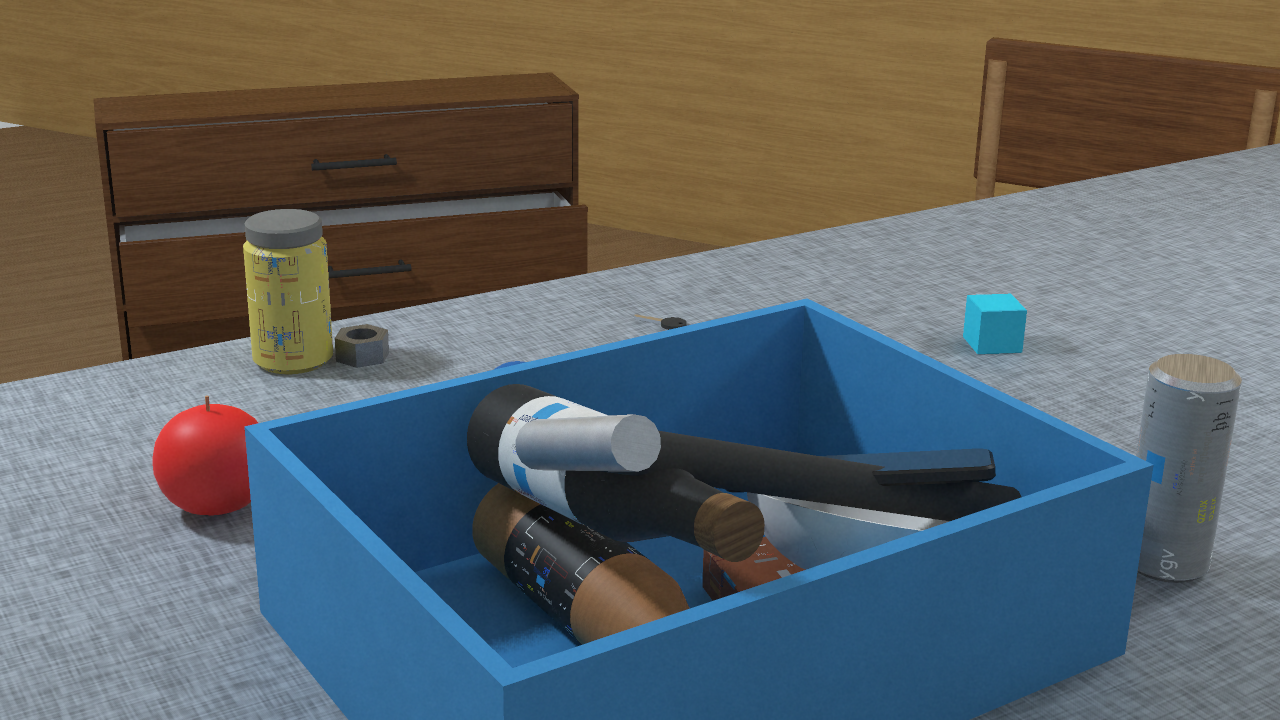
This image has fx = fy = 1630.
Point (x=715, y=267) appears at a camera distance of 60.3 inches.
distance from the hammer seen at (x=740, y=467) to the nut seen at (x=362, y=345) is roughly 20.8 inches
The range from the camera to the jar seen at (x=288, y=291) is 49.2 inches.
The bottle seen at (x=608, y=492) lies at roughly 32.8 inches from the camera.
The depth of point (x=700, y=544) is 31.0 inches.
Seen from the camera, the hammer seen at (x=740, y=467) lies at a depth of 33.2 inches.
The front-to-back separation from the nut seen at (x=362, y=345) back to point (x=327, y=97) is 49.9 inches.
